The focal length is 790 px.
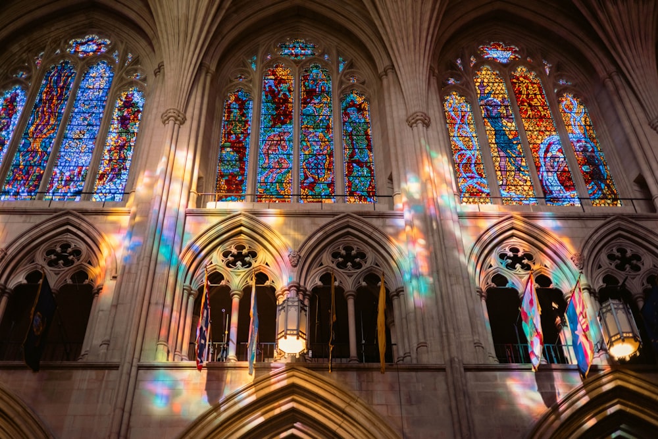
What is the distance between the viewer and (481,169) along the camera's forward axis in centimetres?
1770

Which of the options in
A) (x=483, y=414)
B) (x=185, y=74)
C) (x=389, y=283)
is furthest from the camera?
(x=185, y=74)

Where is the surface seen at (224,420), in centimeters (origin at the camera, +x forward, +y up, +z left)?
(1245, -315, 163)

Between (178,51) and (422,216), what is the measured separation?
683 cm

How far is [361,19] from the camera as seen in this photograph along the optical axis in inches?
757

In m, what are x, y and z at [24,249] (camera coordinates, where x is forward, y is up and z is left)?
(14.91, -0.56, 5.71)

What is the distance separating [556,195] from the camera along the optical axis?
17.3 m

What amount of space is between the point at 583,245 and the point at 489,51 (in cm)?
692

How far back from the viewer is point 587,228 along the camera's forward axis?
15.6 meters

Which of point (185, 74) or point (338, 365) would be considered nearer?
point (338, 365)

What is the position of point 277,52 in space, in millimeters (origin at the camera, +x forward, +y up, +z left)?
(19984, 4188, 1299)

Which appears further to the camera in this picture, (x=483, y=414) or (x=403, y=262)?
(x=403, y=262)

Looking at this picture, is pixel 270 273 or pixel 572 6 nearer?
pixel 270 273

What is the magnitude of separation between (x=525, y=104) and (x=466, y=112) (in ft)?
4.90

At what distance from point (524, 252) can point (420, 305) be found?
8.79ft

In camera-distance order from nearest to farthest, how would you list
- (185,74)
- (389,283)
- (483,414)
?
(483,414) < (389,283) < (185,74)

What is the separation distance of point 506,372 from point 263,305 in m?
5.68

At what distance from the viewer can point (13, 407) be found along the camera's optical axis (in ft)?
40.5

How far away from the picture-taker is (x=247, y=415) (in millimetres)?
12633

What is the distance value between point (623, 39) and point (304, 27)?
25.3 ft

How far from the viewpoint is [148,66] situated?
19.1 meters

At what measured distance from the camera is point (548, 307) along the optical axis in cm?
1666

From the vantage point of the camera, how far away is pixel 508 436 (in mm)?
12336
